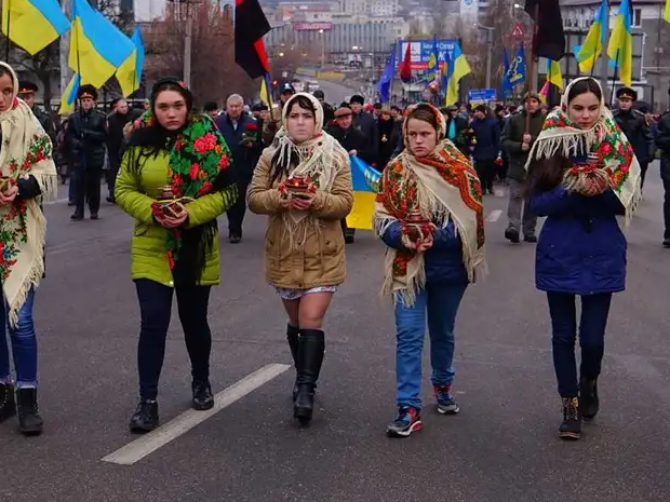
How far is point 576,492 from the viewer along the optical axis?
211 inches

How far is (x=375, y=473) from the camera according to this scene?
18.2 feet

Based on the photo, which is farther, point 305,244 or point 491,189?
point 491,189

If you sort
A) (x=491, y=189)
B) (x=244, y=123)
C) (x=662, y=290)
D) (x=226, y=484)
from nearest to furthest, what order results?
(x=226, y=484) → (x=662, y=290) → (x=244, y=123) → (x=491, y=189)

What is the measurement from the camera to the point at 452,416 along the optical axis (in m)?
6.61

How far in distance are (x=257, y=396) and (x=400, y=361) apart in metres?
1.05

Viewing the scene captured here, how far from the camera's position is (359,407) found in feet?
22.1

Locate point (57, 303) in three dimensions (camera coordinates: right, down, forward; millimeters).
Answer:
(-2336, 448, 9994)

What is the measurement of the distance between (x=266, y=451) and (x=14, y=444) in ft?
4.07

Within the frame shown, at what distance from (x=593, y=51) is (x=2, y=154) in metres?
21.0

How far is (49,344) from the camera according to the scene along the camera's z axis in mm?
8252

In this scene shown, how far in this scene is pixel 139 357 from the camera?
624 cm

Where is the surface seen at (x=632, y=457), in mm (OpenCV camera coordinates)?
(1430, 993, 5908)

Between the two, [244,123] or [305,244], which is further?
[244,123]

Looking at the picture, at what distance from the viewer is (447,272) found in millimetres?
6341

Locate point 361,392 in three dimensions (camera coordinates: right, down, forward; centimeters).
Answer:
(15, 83, 708)

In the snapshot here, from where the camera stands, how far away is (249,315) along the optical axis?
9523mm

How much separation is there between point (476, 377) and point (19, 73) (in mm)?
38199

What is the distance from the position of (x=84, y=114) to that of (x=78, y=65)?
5.00 feet

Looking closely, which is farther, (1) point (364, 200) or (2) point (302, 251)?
(1) point (364, 200)

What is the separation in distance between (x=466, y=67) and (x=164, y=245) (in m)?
28.5

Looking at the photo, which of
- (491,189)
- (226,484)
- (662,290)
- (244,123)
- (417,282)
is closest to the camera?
(226,484)

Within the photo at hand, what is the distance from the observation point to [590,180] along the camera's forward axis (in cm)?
599
